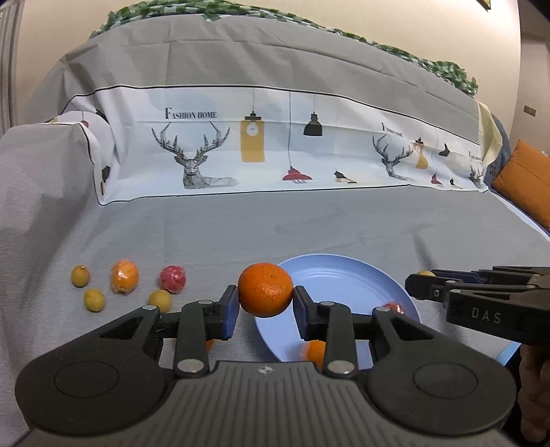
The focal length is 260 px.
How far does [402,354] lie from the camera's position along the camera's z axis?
0.061m

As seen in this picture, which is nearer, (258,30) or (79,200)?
(79,200)

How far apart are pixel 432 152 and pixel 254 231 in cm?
82.4

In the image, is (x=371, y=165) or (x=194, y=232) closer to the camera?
(x=194, y=232)

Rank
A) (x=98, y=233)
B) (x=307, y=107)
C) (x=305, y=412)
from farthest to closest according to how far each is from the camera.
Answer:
(x=307, y=107), (x=98, y=233), (x=305, y=412)

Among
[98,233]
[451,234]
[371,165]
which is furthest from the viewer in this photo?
[371,165]

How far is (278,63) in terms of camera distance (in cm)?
57.2

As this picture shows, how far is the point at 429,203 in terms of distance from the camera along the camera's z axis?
25.45 inches

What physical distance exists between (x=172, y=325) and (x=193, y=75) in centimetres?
61.8

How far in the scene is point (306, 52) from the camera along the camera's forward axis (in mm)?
580

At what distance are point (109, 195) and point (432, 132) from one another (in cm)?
106.0

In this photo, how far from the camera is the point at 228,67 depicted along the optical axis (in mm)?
543

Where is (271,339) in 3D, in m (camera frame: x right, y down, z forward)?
(0.003, 0.112, 0.247)

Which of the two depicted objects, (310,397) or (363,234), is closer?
(310,397)

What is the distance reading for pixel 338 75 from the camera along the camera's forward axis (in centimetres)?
62.4

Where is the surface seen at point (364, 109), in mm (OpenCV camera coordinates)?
(290, -367, 676)

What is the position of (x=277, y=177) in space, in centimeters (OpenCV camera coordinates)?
(2.2, -13.1, 63.4)

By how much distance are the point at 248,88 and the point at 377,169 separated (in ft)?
1.534

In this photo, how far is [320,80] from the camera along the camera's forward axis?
0.615 metres

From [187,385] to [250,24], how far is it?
2.454 ft

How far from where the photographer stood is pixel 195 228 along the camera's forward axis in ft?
1.346

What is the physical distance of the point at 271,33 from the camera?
53.9cm

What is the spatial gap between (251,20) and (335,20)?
37.1cm
